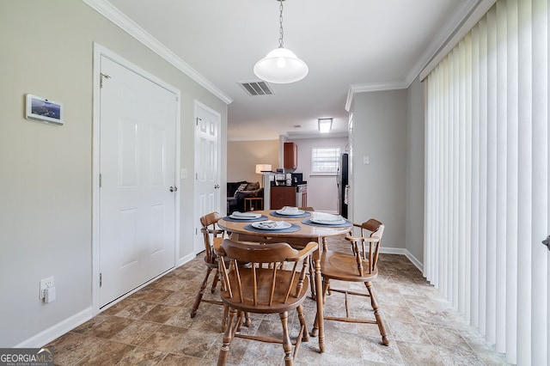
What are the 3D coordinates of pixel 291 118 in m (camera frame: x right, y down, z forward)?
(0.38, -1.47, 5.33)

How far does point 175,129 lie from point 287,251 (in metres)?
2.24

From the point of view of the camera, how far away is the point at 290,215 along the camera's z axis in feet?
6.61

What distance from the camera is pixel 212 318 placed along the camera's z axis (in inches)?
70.4

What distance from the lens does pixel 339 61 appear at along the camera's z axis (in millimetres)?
2740

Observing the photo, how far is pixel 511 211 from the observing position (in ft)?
4.35

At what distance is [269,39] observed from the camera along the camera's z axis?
2.30m

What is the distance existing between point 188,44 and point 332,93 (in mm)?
2255

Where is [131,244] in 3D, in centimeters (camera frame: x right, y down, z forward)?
(-132, 56, 216)

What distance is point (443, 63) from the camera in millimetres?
2189

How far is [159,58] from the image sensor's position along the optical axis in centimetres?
249

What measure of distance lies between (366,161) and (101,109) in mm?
3139

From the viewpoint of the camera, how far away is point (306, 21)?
2023mm

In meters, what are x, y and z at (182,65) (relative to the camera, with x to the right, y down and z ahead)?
(-1.10, -1.39, 2.79)

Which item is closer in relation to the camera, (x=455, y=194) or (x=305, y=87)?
(x=455, y=194)

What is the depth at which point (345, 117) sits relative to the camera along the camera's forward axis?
5.21 meters

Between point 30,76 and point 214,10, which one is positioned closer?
point 30,76

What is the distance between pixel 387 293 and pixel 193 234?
2.37 m

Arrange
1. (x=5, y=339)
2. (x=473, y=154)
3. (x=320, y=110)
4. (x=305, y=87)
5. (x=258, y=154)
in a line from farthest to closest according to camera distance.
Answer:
1. (x=258, y=154)
2. (x=320, y=110)
3. (x=305, y=87)
4. (x=473, y=154)
5. (x=5, y=339)

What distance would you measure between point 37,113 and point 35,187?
1.47 ft

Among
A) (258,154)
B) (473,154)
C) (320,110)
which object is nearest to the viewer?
(473,154)

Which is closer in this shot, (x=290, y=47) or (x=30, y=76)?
(x=30, y=76)

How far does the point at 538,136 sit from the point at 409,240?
90.9 inches
